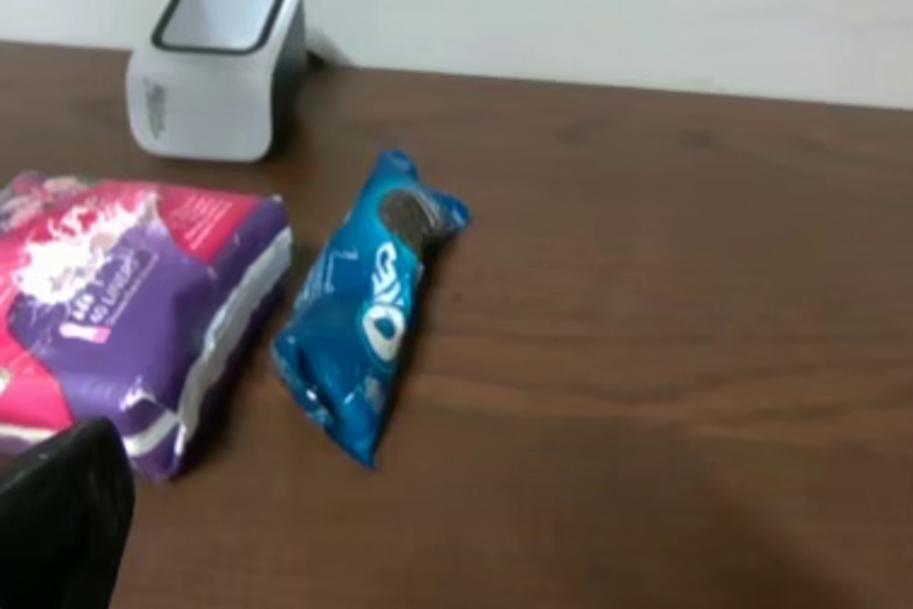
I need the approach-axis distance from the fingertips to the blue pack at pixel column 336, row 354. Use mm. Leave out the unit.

174

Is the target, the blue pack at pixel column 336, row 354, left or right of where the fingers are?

left

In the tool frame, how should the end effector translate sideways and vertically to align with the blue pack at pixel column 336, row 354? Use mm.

left: 67, down: 108

